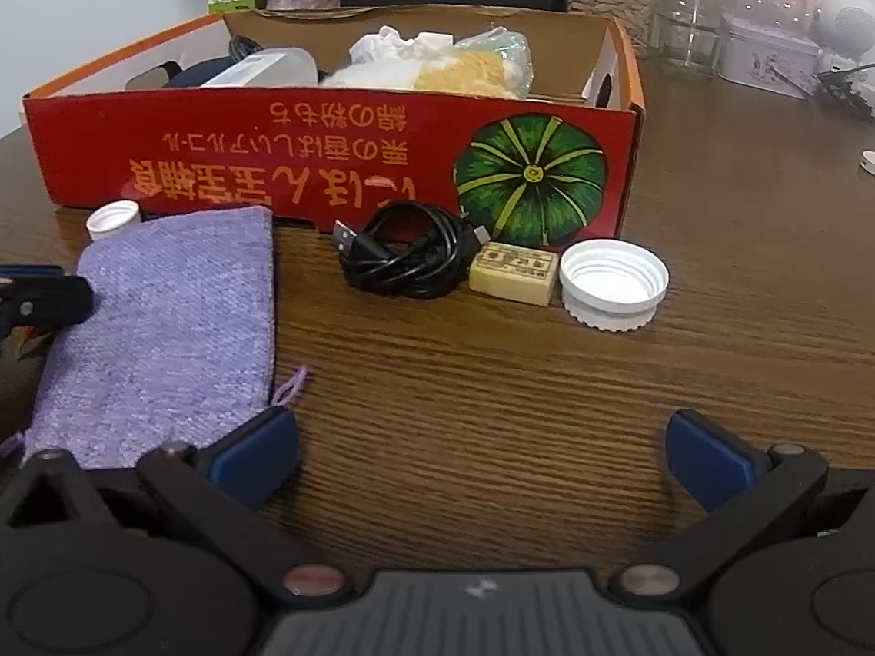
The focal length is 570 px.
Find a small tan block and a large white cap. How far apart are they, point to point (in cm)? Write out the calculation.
Small tan block: pixel (513, 272), depth ~ 21.8 cm
Large white cap: pixel (613, 283), depth ~ 20.7 cm
Gap in the image plane ~ 3.7 cm
Depth gap = 21.8 - 20.7 = 1.1 cm
Distance = sqrt(gap in the image plane**2 + depth gap**2) = sqrt(3.7**2 + 1.1**2) = 3.9 cm
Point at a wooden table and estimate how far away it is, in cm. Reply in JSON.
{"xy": [752, 337], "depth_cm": 21.0}
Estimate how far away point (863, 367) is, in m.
0.195
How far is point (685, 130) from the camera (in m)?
0.399
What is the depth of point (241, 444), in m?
0.103
